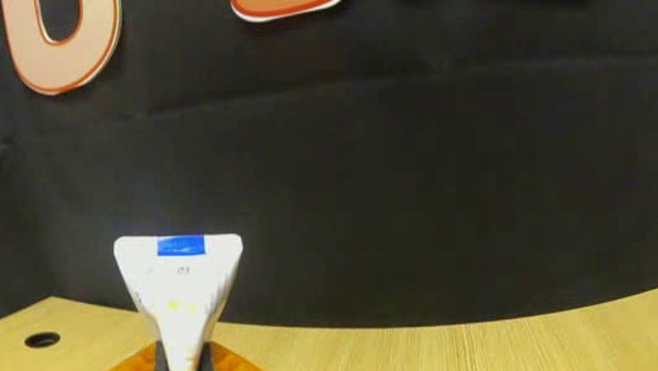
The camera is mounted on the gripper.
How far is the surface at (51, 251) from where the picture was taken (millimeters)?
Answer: roughly 511 millimeters
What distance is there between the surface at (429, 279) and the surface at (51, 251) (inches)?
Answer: roughly 21.4 inches
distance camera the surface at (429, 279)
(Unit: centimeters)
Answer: roughly 40.2 centimeters
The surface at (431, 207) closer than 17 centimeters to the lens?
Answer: no
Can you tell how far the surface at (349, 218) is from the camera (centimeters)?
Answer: roughly 39.9 centimeters
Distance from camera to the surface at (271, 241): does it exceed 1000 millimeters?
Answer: no
